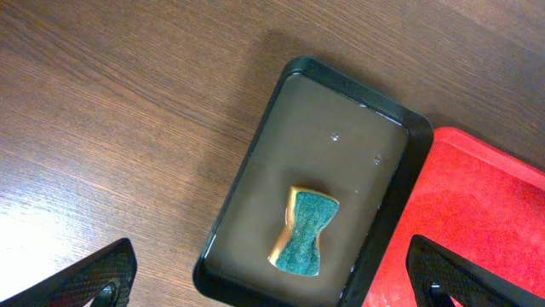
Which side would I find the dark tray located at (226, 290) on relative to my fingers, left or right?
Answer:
left
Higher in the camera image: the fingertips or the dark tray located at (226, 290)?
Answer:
the fingertips
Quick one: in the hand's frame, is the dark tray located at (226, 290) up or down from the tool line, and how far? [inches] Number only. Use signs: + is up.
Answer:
-7.8
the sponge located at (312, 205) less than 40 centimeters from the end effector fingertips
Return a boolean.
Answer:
true
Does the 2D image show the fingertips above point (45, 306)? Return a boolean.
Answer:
true
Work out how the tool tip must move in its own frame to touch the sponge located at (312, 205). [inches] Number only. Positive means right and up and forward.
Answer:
(1.7, -4.4, 7.0)
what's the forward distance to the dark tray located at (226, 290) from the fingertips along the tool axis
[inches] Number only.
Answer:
5.4
